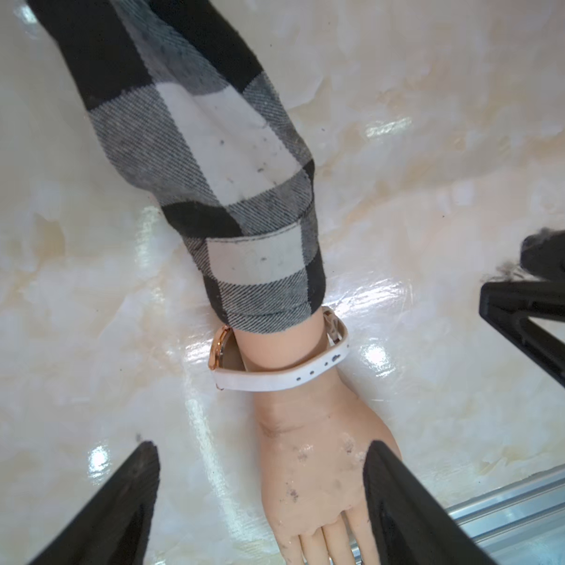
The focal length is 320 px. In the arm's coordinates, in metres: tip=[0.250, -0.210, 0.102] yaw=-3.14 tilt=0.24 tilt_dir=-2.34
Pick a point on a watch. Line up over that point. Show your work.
Watch: pixel (224, 361)
Going straight down, the gripper lands at: (247, 360)
Gap right in the image ≈ -0.010 m
Gap up in the image ≈ -0.007 m
Image right, in the arm's axes = (cos(yaw), sin(yaw)) = (cos(-3.14), sin(-3.14)) = (-1.000, -0.002)
Image up, in the arm's axes = (-sin(yaw), cos(yaw)) = (0.002, -1.000)
Move = gap right × image right + gap up × image up = -0.010 × (-1.000, -0.002) + (-0.007) × (0.002, -1.000) = (0.010, 0.007) m
Target = tip + move = (0.250, -0.210) + (0.010, 0.007) = (0.260, -0.203) m
Length of the move = √(0.010² + 0.007²) = 0.012 m
Lined up already (within 0.02 m)? 0.012 < 0.02, so yes
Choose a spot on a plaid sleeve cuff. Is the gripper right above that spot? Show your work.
Plaid sleeve cuff: pixel (199, 138)
Going straight down, the gripper lands at: (247, 360)
Gap right in the image ≈ -0.016 m
Gap up in the image ≈ 0.087 m
Image right, in the arm's axes = (cos(yaw), sin(yaw)) = (cos(-3.14), sin(-3.14)) = (-1.000, -0.002)
Image up, in the arm's axes = (-sin(yaw), cos(yaw)) = (0.002, -1.000)
Move = gap right × image right + gap up × image up = -0.016 × (-1.000, -0.002) + 0.087 × (0.002, -1.000) = (0.016, -0.087) m
Target = tip + move = (0.250, -0.210) + (0.016, -0.087) = (0.266, -0.297) m
Length of the move = √(0.016² + (-0.087)²) = 0.088 m
Lined up (within 0.02 m)? 0.088 ≥ 0.02, so no
